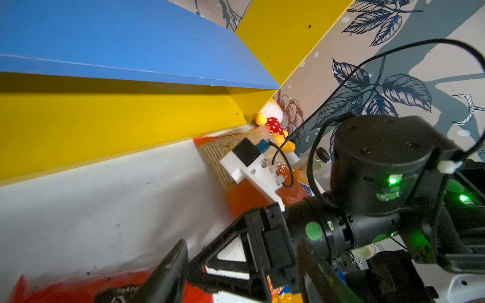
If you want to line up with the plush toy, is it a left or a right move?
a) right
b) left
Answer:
a) right
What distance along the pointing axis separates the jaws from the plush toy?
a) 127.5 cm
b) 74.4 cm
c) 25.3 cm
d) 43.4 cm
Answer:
d) 43.4 cm
